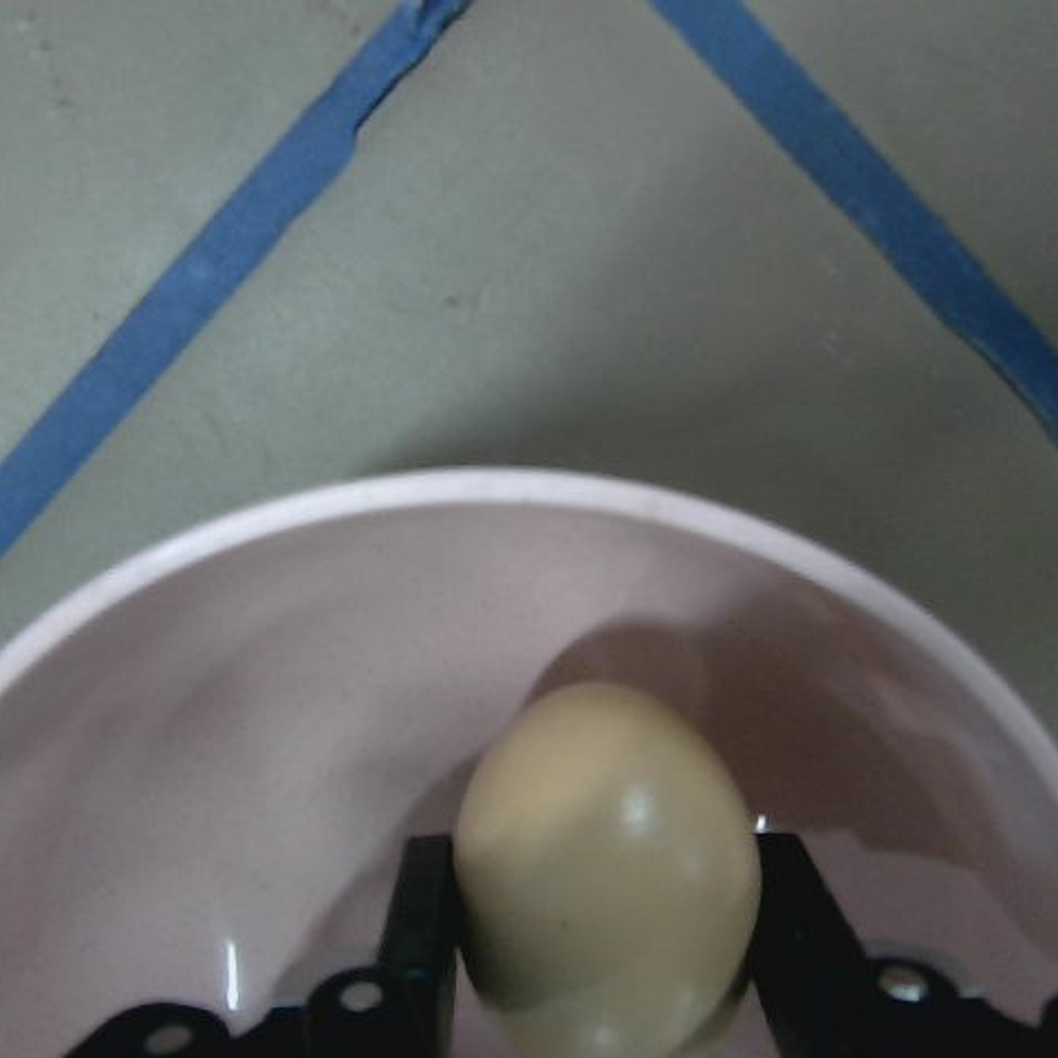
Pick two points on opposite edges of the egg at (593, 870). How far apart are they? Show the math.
Actual span ≈ 4.2 cm
Edge pixels: (457, 870), (757, 870)
Span in the image = 757 - 457 = 300 px
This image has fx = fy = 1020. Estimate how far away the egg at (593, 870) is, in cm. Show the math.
Depth = focal length * actual span / span in the image = 1020 * 4.2 / 300 = 14.3 cm
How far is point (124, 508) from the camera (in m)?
0.170
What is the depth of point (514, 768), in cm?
14.8
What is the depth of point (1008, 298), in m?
0.164
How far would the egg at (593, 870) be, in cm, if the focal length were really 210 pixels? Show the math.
Depth = focal length * actual span / span in the image = 210 * 4.2 / 300 = 2.9 cm
